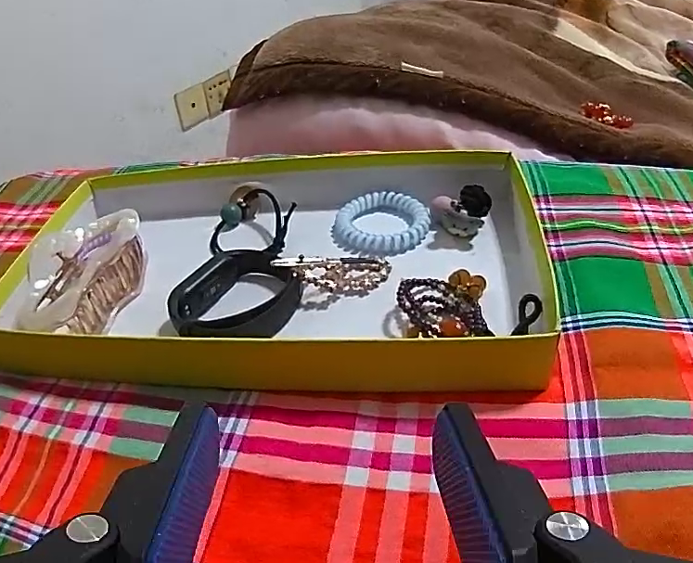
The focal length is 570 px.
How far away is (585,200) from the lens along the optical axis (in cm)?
32.6

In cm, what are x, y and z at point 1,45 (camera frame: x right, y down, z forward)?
(-60.7, -41.8, 81.5)

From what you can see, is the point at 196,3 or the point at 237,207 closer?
the point at 237,207

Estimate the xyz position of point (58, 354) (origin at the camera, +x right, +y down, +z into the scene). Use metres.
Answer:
(-0.134, 0.035, 0.241)

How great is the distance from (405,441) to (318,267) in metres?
0.109

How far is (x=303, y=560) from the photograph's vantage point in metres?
0.177

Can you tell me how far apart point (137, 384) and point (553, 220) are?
0.243 meters

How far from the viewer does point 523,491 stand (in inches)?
3.48

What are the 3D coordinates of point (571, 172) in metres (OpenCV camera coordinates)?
(0.148, -0.071, 0.352)

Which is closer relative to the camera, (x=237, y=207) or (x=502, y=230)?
(x=502, y=230)

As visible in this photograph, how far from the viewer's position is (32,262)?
265 mm

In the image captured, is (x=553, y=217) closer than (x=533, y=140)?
Yes

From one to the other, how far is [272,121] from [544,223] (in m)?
0.323

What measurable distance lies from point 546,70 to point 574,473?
467mm

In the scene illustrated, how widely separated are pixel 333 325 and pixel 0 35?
93.0 centimetres

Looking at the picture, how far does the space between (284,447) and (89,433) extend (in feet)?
0.292

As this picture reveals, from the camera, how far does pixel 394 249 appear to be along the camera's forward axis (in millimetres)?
300

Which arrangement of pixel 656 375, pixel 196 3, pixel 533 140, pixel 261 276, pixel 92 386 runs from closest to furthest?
1. pixel 656 375
2. pixel 92 386
3. pixel 261 276
4. pixel 533 140
5. pixel 196 3

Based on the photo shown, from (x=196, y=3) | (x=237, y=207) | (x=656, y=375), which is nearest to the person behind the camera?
(x=656, y=375)

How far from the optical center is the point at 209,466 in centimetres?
10.8

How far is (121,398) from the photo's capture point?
24.2 centimetres

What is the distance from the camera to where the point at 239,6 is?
1.266 metres

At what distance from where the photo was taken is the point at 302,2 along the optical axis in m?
1.451
